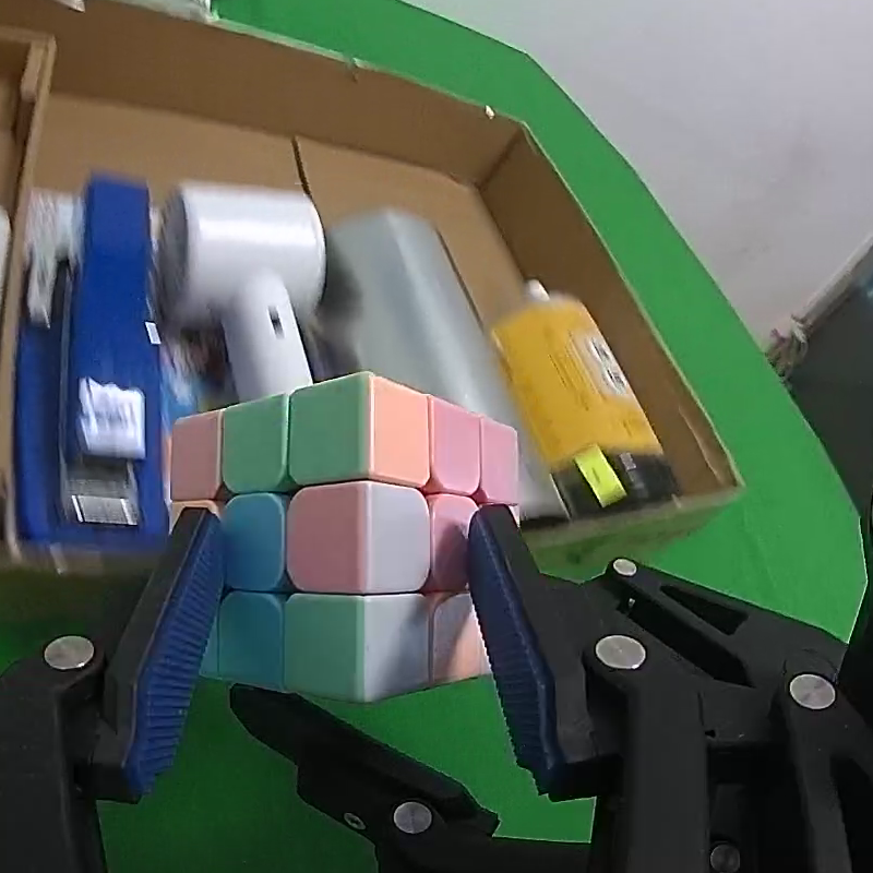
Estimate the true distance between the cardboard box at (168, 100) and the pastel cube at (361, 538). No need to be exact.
0.43 metres.
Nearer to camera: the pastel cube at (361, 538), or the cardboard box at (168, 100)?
The pastel cube.
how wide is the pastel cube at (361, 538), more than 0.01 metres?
Yep.
